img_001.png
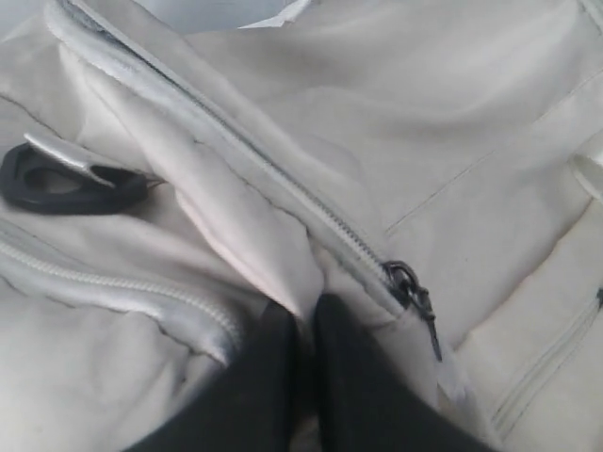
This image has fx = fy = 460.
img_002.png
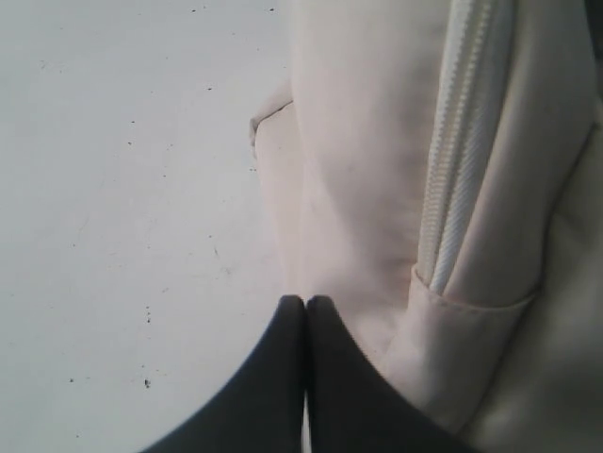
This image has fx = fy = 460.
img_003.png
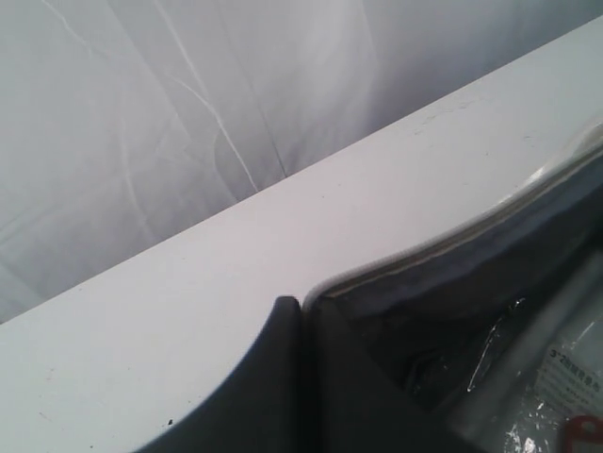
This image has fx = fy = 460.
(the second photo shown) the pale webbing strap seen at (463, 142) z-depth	3.8 in
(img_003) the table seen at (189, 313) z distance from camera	19.6 in
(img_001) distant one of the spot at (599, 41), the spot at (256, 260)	the spot at (599, 41)
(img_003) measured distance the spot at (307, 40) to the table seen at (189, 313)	14.8 in
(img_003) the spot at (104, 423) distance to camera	16.8 in
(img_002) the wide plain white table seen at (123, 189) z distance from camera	11.2 in
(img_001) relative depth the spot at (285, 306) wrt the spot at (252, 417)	1.6 in
